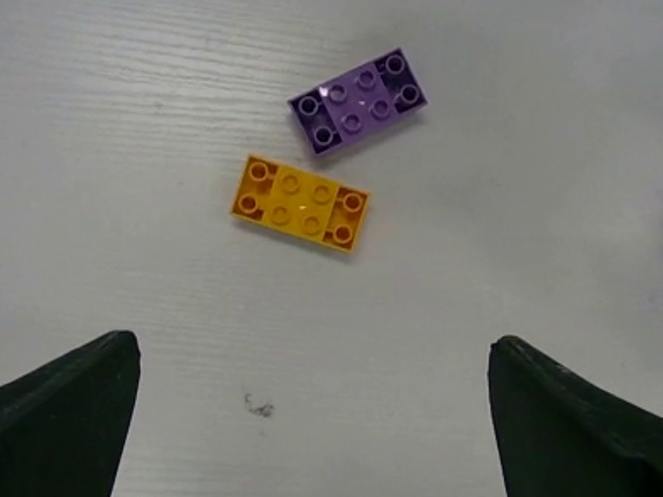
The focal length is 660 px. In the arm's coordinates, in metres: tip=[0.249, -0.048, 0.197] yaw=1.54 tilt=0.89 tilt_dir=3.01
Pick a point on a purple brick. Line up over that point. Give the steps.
Purple brick: pixel (361, 102)
Where the gripper would land: (279, 306)
Gap right in the image ~ 0.038 m
Gap up in the image ~ 0.100 m
Image right, in the arm's axes = (cos(yaw), sin(yaw)) = (cos(1.54), sin(1.54)) = (0.031, 1.000)
Image up, in the arm's axes = (-sin(yaw), cos(yaw)) = (-1.000, 0.031)
Move = gap right * image right + gap up * image up = 0.038 * (0.031, 1.000) + 0.100 * (-1.000, 0.031) = (-0.099, 0.041) m
Target = tip + move = (0.249, -0.048) + (-0.099, 0.041) = (0.150, -0.007) m
Distance to move = sqrt((-0.099)**2 + 0.041**2) = 0.107 m
Lined up already (within 0.02 m)? 0.107 >= 0.02, so no
